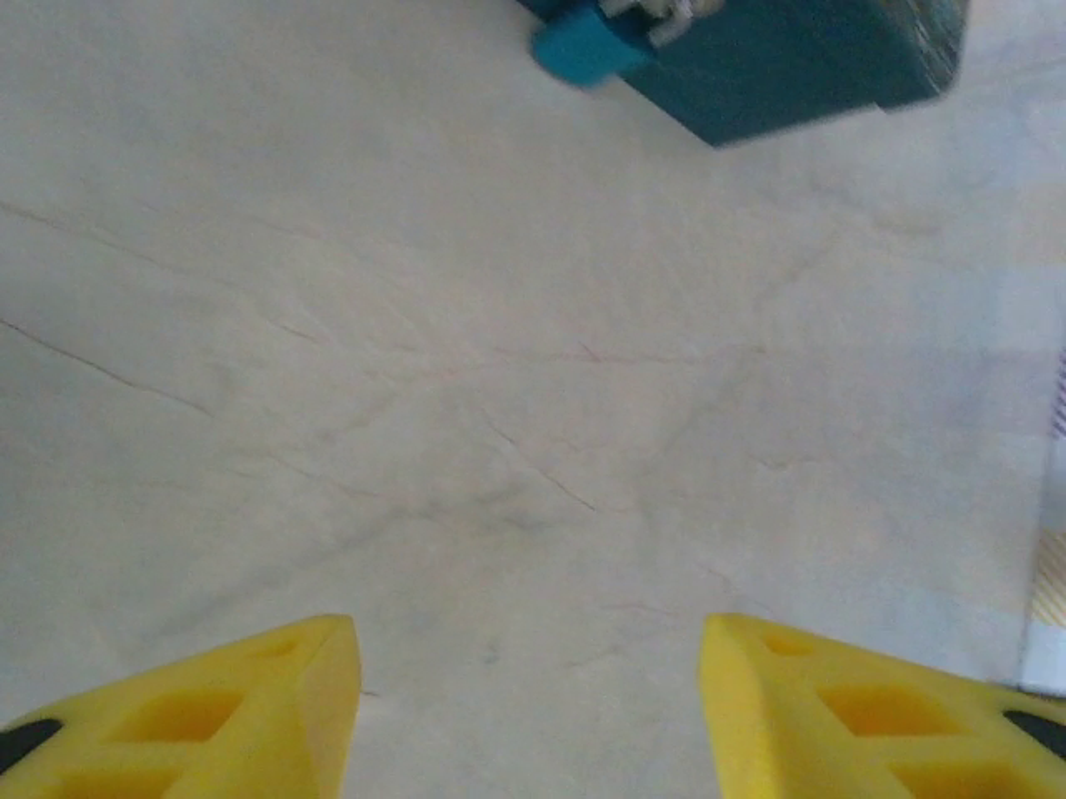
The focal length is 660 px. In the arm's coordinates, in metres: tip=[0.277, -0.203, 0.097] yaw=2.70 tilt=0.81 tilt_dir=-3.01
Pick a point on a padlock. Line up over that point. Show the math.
Padlock: pixel (587, 44)
Going straight down, the gripper lands at: (303, 541)
Error right in the image ≈ 0.071 m
Error up in the image ≈ 0.126 m
Image right, in the arm's axes = (cos(yaw), sin(yaw)) = (cos(2.70), sin(2.70)) = (-0.904, 0.427)
Image up, in the arm's axes = (-sin(yaw), cos(yaw)) = (-0.427, -0.904)
Move = error right · image right + error up · image up = 0.071 · (-0.904, 0.427) + 0.126 · (-0.427, -0.904) = (-0.118, -0.084) m
New position = tip + move = (0.277, -0.203) + (-0.118, -0.084) = (0.159, -0.287) m
Length of the move = √((-0.118)² + (-0.084)²) = 0.145 m
Lined up before moving (within 0.02 m)? 0.145 ≥ 0.02, so no
